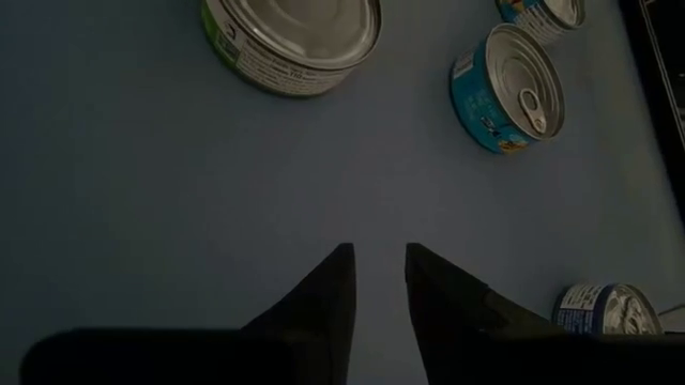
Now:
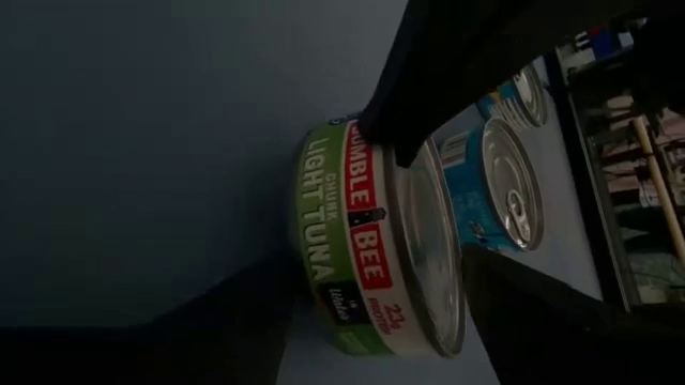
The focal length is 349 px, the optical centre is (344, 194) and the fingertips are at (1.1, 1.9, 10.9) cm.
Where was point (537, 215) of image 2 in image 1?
[559, 107]
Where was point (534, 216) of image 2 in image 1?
[556, 108]
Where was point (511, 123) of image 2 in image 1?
[537, 29]
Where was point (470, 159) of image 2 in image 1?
[476, 64]
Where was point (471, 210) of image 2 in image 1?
[481, 106]
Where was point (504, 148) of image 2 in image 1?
[516, 50]
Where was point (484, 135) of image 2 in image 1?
[489, 39]
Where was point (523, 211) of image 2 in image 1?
[539, 105]
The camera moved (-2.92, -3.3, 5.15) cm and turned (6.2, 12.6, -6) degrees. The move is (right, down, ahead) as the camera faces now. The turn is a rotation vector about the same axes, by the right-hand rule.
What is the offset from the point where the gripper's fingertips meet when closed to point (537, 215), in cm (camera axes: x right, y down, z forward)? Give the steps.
Same point in image 1: (559, 107)
Lens distortion: small
With the camera's turn undone = (559, 107) rotated by (-6.2, -12.6, 6) degrees = (467, 169)
Parallax in x = 467 - 537 = -70 px
Pixels from centre = 467 - 344 = 123 px
Depth = (focal length × move right - pixels from centre × move ahead) / parallax = (349 × (-2.92) - 123 × 5.15) / (-70) = (-1019.08 - 633.45) / (-70) = -1652.53 / (-70) = 23.6 cm
Right of the camera ≈ 13.2 cm
Down from the camera ≈ 1.4 cm
From the fingertips = (right, down, depth) - fingertips = (13.2, 1.4, 23.6) - (1.1, 1.9, 10.9) = (12.1, -0.5, 12.7) cm
If I closed now, would that point be between the fingertips? no
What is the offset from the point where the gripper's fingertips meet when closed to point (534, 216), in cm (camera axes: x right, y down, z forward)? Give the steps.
Same point in image 1: (556, 108)
Lens distortion: small
With the camera's turn undone = (556, 108) rotated by (-6.2, -12.6, 6) degrees = (464, 170)
Parallax in x = 464 - 534 = -70 px
Pixels from centre = 464 - 344 = 120 px
Depth = (focal length × move right - pixels from centre × move ahead) / parallax = (349 × (-2.92) - 120 × 5.15) / (-70) = (-1019.08 - 618) / (-70) = -1637.08 / (-70) = 23.4 cm
Right of the camera ≈ 12.9 cm
Down from the camera ≈ 1.5 cm
From the fingertips = (right, down, depth) - fingertips = (12.9, 1.5, 23.4) - (1.1, 1.9, 10.9) = (11.8, -0.4, 12.5) cm
If I closed now, would that point be between the fingertips? no
